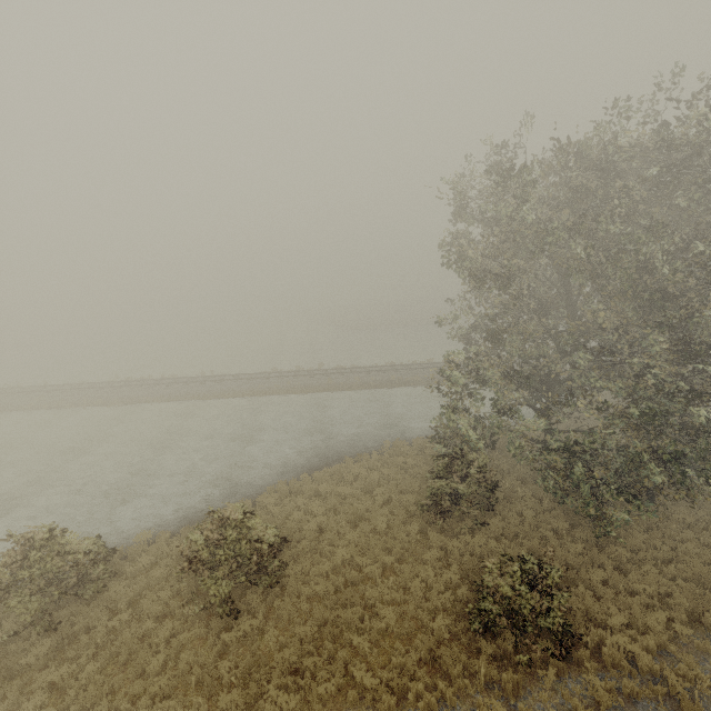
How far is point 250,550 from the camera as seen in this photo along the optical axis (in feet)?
35.2

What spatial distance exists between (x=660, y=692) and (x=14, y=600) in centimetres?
1639

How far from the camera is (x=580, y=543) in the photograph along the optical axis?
42.1ft

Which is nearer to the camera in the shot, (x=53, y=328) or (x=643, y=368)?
(x=643, y=368)

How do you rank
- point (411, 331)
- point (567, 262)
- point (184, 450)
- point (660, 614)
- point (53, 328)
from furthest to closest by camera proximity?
point (53, 328)
point (411, 331)
point (184, 450)
point (567, 262)
point (660, 614)

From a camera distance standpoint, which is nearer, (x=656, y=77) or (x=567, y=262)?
(x=656, y=77)

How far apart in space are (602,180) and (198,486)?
2143cm

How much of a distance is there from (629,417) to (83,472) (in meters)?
26.1

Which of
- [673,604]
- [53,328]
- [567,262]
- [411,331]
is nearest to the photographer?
[673,604]

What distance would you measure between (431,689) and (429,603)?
7.70ft

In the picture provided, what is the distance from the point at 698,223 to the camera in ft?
34.2

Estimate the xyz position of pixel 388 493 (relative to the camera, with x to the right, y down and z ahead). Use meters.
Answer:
(1.53, 6.46, 16.59)

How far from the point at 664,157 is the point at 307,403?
985 inches

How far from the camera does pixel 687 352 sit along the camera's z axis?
36.4 ft

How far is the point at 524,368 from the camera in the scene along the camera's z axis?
17.3 metres

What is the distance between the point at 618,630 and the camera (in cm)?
1002

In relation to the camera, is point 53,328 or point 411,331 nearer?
point 411,331

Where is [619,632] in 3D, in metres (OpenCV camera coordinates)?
(7.26, 7.63, 9.78)

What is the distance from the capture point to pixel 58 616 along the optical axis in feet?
35.9

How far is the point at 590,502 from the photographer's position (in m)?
11.9

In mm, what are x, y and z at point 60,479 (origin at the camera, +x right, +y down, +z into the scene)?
(-16010, 6724, 19297)
